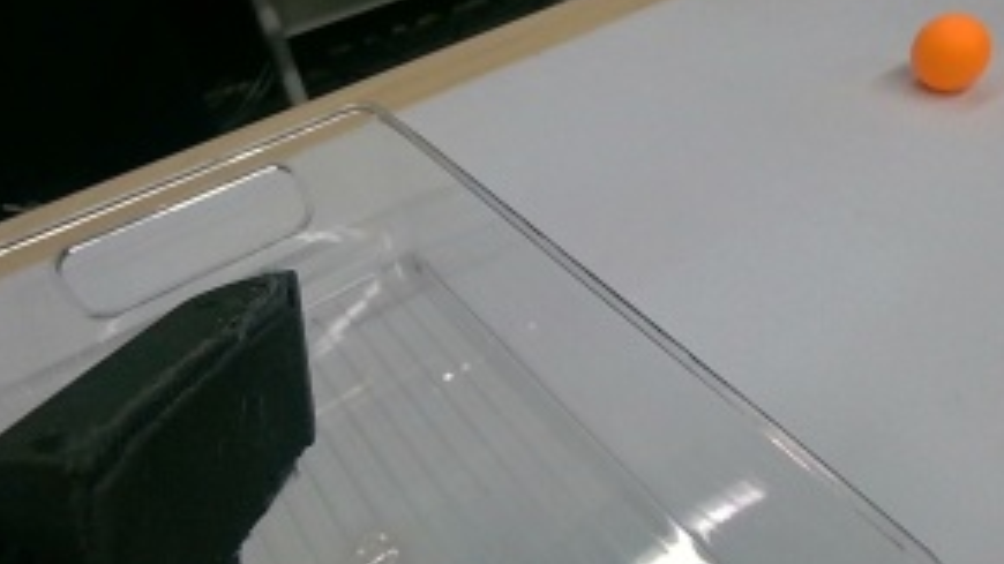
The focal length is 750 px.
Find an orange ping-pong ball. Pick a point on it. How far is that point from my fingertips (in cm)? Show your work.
Where the fingertips would meet: at (673, 299), depth ~ 11.4 cm
Orange ping-pong ball: at (953, 39), depth ~ 39.9 cm
Ahead = object depth - fingertip depth = 39.9 - 11.4 = 28.5 cm
Right of the fingertips ~ 17.4 cm
Down from the fingertips ~ -12.0 cm
Distance = sqrt(ahead**2 + right**2 + down**2) = sqrt(28.5**2 + 17.4**2 + (-12.0)**2) = 35.5 cm
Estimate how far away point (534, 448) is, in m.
0.262
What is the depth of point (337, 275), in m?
0.345
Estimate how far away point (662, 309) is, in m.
0.313
